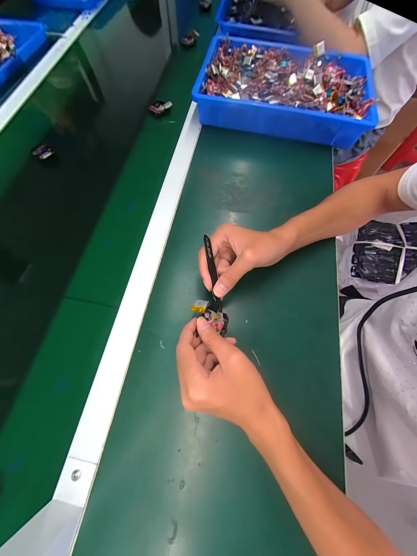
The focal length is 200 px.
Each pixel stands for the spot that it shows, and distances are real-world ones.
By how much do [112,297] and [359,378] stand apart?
18.10 inches

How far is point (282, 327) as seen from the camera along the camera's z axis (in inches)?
12.42

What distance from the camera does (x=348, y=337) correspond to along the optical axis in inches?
16.08

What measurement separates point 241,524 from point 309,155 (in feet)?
2.019

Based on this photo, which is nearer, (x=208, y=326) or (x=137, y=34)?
(x=208, y=326)

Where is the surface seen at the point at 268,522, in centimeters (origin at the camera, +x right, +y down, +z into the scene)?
(6.6, 26.9, 22.3)

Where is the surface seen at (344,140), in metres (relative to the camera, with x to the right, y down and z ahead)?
(0.287, -0.291, 0.430)

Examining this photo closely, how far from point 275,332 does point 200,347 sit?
0.126 metres

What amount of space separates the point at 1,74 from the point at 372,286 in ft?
3.939

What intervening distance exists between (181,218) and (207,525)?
42.3cm

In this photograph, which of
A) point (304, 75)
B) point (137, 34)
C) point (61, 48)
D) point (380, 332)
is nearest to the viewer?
point (380, 332)

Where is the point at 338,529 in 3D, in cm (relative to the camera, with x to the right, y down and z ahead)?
(11.7, 22.6, 18.3)

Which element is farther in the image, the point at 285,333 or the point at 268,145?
the point at 268,145

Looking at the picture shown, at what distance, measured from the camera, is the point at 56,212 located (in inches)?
73.55

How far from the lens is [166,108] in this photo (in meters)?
0.478

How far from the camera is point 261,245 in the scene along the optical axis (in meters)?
0.266

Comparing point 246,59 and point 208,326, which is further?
point 246,59

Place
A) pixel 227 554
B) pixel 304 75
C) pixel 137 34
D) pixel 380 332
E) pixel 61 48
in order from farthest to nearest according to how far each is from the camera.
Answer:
pixel 137 34 > pixel 61 48 > pixel 304 75 > pixel 380 332 > pixel 227 554

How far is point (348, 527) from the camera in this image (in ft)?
0.611

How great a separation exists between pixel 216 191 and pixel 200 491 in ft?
1.484

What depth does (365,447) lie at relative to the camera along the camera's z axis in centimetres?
33.1

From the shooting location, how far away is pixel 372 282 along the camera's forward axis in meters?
0.668

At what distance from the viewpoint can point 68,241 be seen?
203.8 cm
